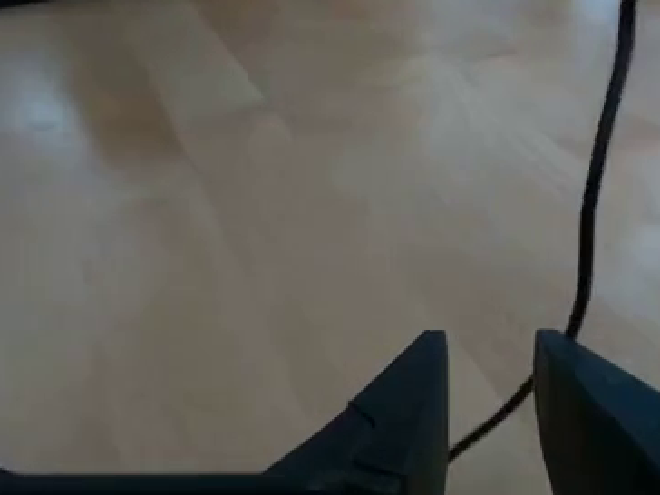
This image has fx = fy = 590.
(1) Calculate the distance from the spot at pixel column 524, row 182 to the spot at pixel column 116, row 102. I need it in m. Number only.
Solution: 0.20
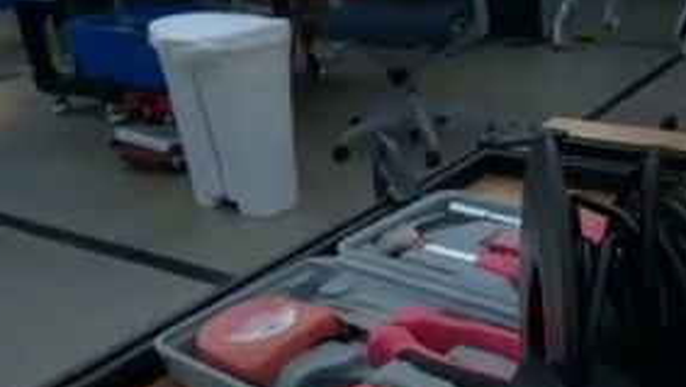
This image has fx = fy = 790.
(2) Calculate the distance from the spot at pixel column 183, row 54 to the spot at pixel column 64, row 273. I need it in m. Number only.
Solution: 0.74
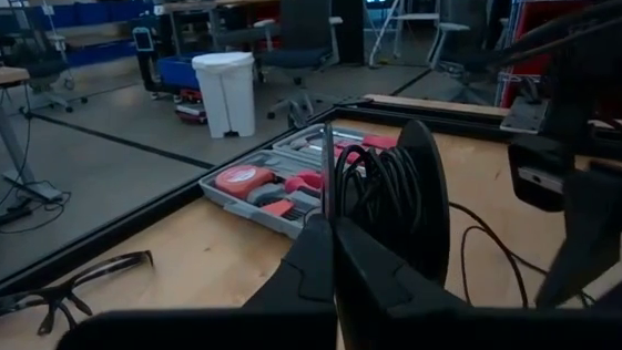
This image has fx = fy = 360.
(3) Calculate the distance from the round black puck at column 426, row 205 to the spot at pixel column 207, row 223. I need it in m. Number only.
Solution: 0.31
